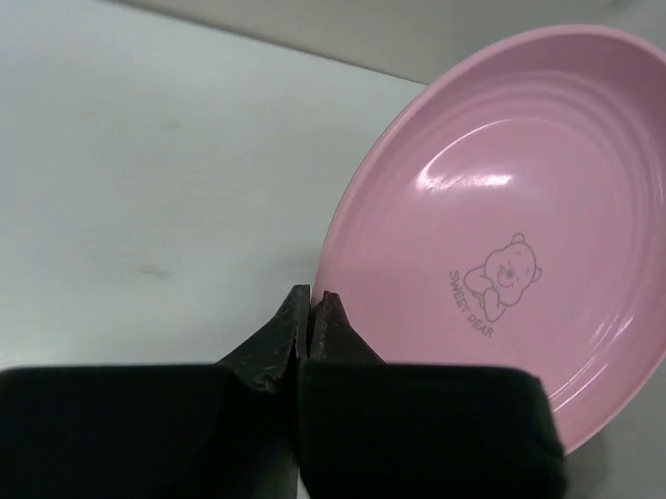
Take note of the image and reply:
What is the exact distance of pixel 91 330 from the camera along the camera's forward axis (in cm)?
35.8

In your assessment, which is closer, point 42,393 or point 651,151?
point 42,393

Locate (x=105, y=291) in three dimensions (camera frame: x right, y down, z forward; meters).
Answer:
(-0.208, 0.035, 0.372)

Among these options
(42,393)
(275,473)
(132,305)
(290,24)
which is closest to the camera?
(42,393)

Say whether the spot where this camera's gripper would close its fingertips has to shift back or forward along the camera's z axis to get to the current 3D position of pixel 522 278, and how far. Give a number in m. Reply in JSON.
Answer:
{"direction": "forward", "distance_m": 0.036}

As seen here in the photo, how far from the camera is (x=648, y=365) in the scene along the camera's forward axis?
0.202 meters

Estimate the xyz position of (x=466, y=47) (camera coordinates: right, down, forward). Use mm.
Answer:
(206, -317, 623)

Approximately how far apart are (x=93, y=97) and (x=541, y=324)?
1.472 feet

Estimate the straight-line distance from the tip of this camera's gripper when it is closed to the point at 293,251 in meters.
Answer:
0.340

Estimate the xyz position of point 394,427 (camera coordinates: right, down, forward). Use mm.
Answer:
(5, 13, 31)

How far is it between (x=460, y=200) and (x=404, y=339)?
6.2 centimetres

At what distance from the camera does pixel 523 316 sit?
19.2cm

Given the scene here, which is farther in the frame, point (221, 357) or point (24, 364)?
point (221, 357)

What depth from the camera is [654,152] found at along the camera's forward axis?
0.178 meters

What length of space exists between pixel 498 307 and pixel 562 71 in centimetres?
9.9

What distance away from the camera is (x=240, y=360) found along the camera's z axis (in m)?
0.082

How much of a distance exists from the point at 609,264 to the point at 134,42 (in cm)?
49.6

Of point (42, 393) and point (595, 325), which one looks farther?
point (595, 325)

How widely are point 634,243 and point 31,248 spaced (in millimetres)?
436

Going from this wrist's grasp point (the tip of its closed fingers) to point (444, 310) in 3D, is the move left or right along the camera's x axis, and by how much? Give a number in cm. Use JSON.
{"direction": "right", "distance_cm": 5.4}

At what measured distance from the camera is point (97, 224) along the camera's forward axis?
0.383m

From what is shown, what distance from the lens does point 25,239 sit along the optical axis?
0.350 metres

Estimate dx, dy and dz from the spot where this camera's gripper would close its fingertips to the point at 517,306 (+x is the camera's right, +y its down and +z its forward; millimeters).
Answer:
(92, 8, 40)

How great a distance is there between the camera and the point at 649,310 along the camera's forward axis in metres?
0.202

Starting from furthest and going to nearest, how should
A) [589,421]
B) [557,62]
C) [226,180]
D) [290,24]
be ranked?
[290,24] > [226,180] > [589,421] > [557,62]

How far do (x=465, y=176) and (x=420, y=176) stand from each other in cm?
2.0

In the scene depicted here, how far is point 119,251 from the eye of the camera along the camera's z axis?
0.386 meters
